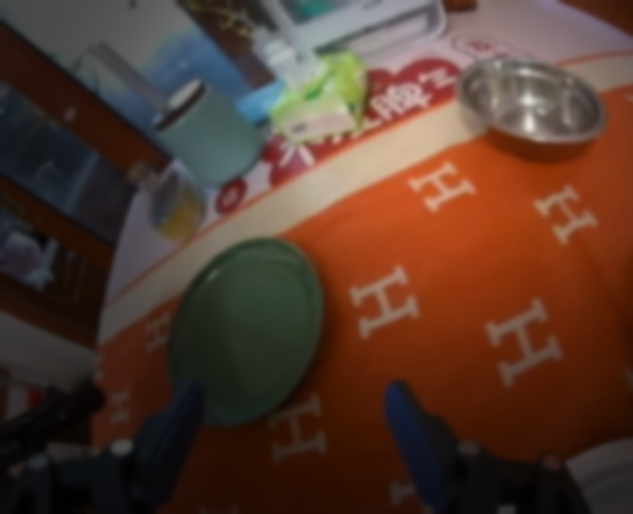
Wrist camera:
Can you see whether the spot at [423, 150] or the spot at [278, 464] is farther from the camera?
The spot at [423, 150].
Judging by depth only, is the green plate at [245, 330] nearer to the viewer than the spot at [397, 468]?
No.
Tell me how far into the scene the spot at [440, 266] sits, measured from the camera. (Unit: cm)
22.3 centimeters.
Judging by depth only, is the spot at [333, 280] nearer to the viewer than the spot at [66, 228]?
Yes.
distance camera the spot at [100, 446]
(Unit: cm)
29.3 centimeters.
